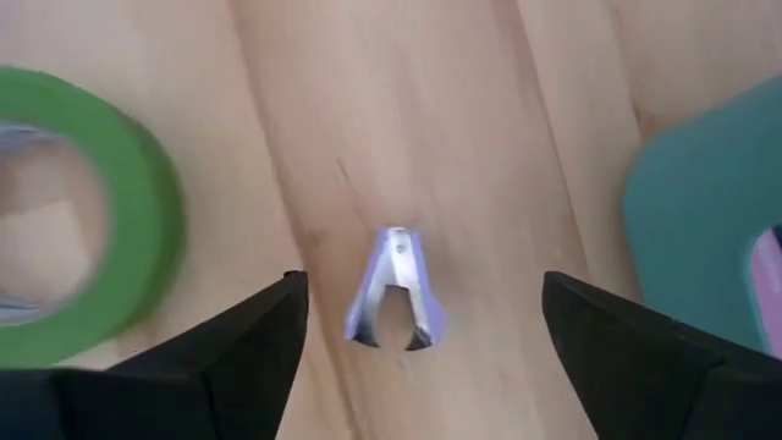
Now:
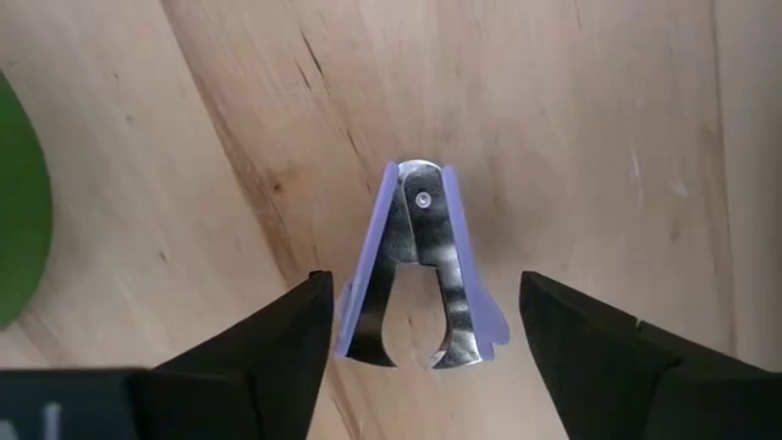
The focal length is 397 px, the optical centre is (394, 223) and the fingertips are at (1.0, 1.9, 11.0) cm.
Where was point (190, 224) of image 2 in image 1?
[262, 263]
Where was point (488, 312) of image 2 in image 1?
[438, 315]
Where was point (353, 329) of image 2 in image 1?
[357, 320]
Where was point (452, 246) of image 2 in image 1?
[416, 276]
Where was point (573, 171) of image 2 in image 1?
[492, 240]
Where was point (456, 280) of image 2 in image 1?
[418, 296]
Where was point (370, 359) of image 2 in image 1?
[364, 342]
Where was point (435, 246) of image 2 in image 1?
[406, 275]
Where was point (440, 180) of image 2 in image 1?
[410, 238]
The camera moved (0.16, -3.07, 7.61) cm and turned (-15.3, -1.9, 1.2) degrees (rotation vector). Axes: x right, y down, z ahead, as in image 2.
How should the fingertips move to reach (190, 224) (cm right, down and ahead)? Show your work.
Match in image 1: (262, 263)
Lens distortion: small
Without the rotation = (262, 263) rotated by (15.3, 1.9, -1.2) degrees = (275, 159)
Disparity in x = 275 − 190 = 85 px
Pixels from centre = 275 − 394 = -119 px
Depth = (focal length × move right − pixels from centre × move ahead) ÷ disparity = (397 × 0.16 − (-119) × 7.61) ÷ 85 = (63.52 − (-905.59)) ÷ 85 = 969.11 ÷ 85 = 11.4 cm
Right of the camera = (x − centre x) × depth ÷ focal length = (190 − 394) × 11.4 ÷ 397 = -5.9 cm
Down from the camera = (y − centre y) × depth ÷ focal length = (224 − 223) × 11.4 ÷ 397 = 0.0 cm
Offset = (right, down, depth) − fingertips = (-5.9, 0.0, 11.4) − (1.0, 1.9, 11.0) = (-6.9, -1.9, 0.4) cm
Between the fingers? no
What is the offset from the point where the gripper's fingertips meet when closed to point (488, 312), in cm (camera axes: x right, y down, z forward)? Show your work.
Match in image 1: (438, 315)
Lens distortion: small
Without the rotation = (438, 315) rotated by (15.3, 1.9, -1.2) degrees = (451, 206)
Disparity in y = 206 − 312 = -106 px
Pixels from centre = 206 − 223 = -17 px
Depth = (focal length × move down − pixels from centre × move ahead) ÷ disparity = (397 × (-3.07) − (-17) × 7.61) ÷ (-106) = (-1218.79 − (-129.37)) ÷ (-106) = -1089.42 ÷ (-106) = 10.3 cm
Right of the camera = (x − centre x) × depth ÷ focal length = (488 − 394) × 10.3 ÷ 397 = 2.4 cm
Down from the camera = (y − centre y) × depth ÷ focal length = (312 − 223) × 10.3 ÷ 397 = 2.3 cm
Offset = (right, down, depth) − fingertips = (2.4, 2.3, 10.3) − (1.0, 1.9, 11.0) = (1.4, 0.4, -0.7) cm
Between the fingers? yes
